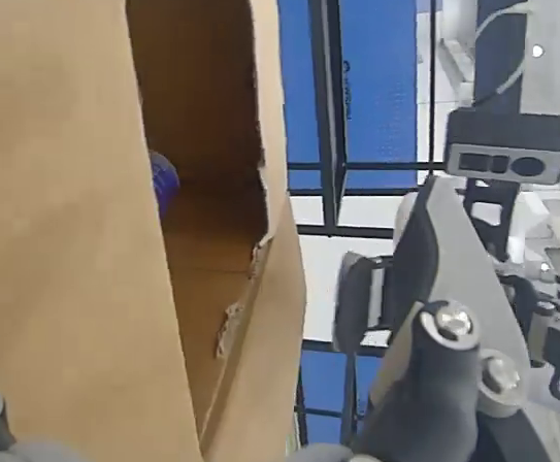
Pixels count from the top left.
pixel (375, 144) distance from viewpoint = 3.402 metres
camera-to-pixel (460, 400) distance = 0.081 metres
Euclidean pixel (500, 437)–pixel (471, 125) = 0.274 metres
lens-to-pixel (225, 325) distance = 0.327 metres
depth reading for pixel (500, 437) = 0.088 metres
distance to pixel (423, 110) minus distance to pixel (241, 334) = 3.001 metres
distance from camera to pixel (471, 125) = 0.329 metres
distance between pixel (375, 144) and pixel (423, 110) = 0.363 metres
